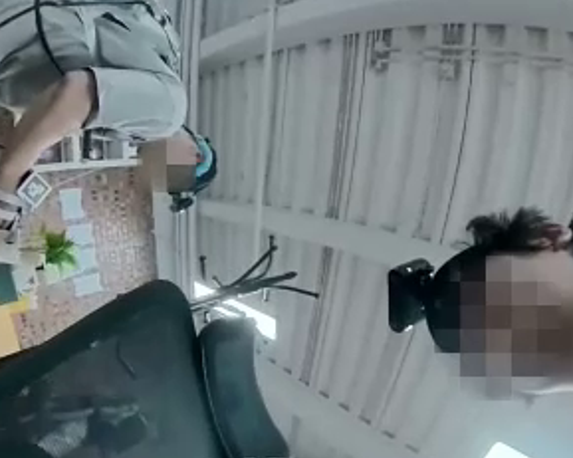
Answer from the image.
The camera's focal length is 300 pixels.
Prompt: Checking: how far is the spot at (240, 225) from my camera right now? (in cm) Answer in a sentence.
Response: In this image, the depth of the spot at (240, 225) is roughly 281 centimeters.

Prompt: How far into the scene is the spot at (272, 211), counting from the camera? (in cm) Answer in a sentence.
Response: The spot at (272, 211) has a depth from the camera of 251 centimeters.

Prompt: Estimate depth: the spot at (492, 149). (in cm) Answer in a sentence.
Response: The spot at (492, 149) sits 164 centimeters from the camera.

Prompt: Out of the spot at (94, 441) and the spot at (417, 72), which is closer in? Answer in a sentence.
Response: Of the spot at (94, 441) and the spot at (417, 72), nearest the camera position is the spot at (94, 441).

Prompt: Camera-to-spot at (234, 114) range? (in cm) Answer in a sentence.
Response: From the look of it, the spot at (234, 114) is 295 centimeters from the camera.

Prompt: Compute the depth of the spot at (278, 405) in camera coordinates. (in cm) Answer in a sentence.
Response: The spot at (278, 405) appears at a camera distance of 277 centimeters.

